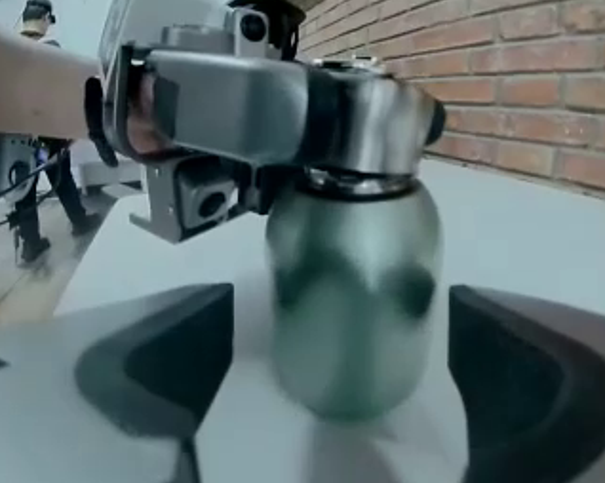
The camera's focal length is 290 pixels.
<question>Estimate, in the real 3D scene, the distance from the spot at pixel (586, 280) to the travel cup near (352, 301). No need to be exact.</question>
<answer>Roughly 225 mm.</answer>
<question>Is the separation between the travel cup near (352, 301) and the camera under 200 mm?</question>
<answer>Yes.</answer>
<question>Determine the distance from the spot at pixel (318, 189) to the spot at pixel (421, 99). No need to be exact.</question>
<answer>Roughly 46 mm.</answer>
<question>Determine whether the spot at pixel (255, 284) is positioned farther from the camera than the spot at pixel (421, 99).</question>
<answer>Yes.</answer>
